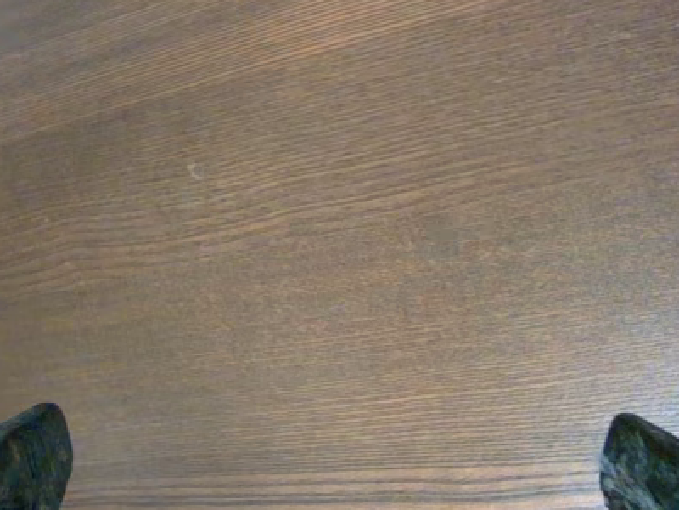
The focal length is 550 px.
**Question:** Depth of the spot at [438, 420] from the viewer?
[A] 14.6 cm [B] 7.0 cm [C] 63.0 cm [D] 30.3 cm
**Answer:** [D] 30.3 cm

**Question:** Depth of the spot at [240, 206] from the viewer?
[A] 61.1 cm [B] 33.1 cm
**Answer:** [B] 33.1 cm

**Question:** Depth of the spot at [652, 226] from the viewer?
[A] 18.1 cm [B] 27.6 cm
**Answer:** [B] 27.6 cm

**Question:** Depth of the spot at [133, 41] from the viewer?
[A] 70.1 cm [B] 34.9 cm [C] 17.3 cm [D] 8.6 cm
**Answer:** [B] 34.9 cm

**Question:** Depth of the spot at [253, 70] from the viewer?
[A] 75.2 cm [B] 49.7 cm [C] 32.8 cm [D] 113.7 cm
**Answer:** [C] 32.8 cm

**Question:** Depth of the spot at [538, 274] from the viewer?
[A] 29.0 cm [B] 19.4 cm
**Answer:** [A] 29.0 cm

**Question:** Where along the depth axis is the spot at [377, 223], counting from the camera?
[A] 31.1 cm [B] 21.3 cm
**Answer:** [A] 31.1 cm

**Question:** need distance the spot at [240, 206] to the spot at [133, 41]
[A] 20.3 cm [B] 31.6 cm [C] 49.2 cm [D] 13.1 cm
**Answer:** [D] 13.1 cm

